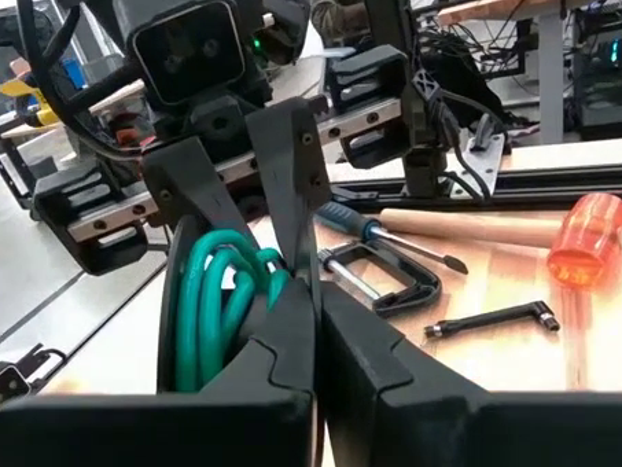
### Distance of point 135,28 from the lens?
172 millimeters

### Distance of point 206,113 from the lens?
197 millimeters

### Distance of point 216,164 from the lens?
205 millimeters

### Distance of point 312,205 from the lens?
217 millimeters

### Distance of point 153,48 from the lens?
180 millimeters

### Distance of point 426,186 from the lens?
604 millimeters

